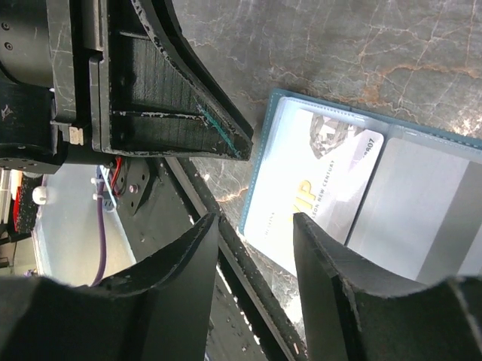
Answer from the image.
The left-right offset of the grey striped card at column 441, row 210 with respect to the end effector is 0.079 meters right.
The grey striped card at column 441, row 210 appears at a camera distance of 0.137 meters.
